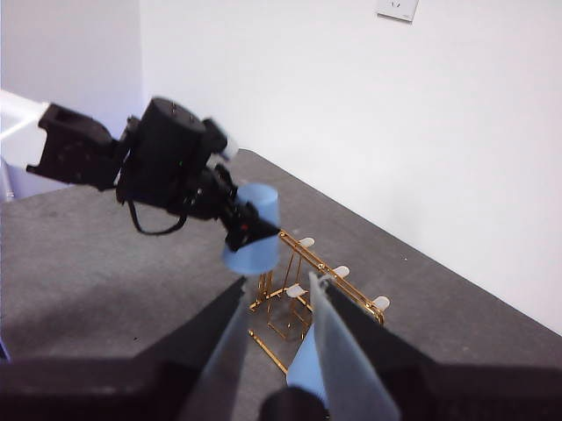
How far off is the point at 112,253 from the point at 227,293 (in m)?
0.733

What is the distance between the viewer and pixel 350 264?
85.3cm

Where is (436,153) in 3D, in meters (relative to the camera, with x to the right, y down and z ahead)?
(0.315, -0.119, 0.842)

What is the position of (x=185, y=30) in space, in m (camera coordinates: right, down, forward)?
(-0.322, -0.566, 1.255)

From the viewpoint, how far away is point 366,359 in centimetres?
8.2

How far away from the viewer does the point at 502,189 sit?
774 mm

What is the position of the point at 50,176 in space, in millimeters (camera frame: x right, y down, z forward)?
(-219, -30, 367)

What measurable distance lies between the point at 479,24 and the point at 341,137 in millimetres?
384

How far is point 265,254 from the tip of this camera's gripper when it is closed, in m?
0.367

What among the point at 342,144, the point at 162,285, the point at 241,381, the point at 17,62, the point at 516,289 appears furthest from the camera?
the point at 17,62

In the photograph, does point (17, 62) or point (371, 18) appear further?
point (17, 62)

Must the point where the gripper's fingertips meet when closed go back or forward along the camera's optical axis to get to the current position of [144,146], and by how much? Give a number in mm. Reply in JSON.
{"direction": "forward", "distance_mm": 241}

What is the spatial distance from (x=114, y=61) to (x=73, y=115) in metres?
1.210

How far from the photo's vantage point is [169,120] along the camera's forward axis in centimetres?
36.3

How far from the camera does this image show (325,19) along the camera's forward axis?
3.000 feet

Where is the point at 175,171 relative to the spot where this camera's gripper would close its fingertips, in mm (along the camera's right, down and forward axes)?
(-112, -63, 259)

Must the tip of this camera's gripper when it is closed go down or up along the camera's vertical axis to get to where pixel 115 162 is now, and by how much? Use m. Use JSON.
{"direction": "up", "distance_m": 0.071}

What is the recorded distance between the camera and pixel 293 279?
0.785 m

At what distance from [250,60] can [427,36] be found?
1.679 ft

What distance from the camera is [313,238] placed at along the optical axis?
2.991 ft

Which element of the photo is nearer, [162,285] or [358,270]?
[162,285]

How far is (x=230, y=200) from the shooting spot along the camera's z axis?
1.481ft

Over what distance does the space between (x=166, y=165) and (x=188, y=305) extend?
1.230ft

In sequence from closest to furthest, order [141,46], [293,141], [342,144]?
[342,144], [293,141], [141,46]

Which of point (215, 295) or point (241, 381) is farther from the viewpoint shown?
point (215, 295)

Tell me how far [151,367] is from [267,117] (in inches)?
44.43

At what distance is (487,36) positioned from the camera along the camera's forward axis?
27.82 inches
